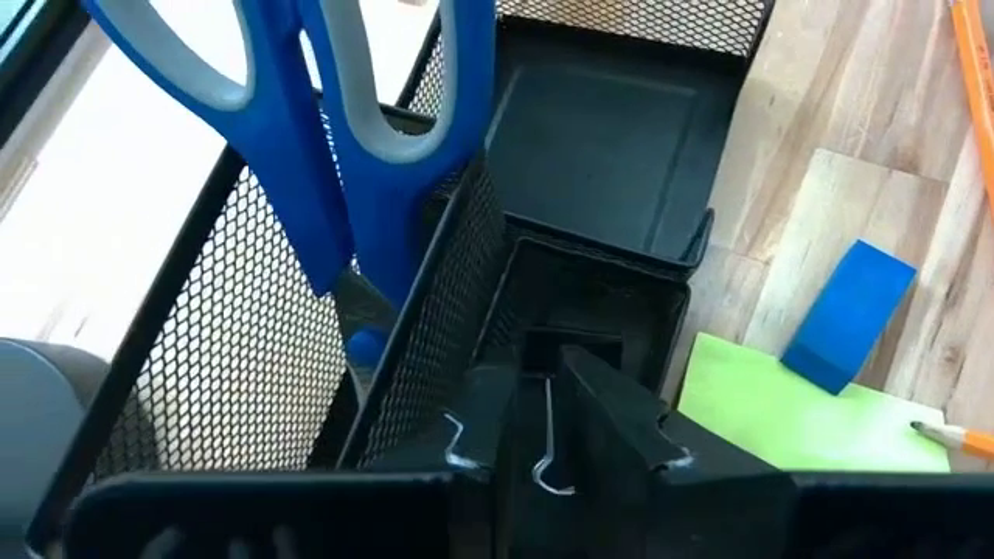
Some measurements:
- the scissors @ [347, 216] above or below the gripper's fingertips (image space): above
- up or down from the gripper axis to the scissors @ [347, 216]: up
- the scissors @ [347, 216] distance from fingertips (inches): 2.1
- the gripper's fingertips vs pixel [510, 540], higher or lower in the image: higher
